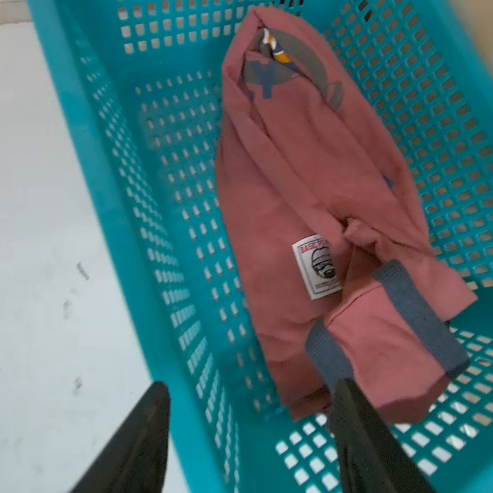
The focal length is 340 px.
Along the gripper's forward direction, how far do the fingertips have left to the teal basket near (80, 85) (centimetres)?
11.0

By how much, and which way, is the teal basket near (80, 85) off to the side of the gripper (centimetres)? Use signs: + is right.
-8.0

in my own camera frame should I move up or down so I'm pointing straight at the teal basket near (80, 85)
up

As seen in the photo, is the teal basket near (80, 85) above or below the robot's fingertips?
above

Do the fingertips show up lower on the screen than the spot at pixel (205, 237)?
yes

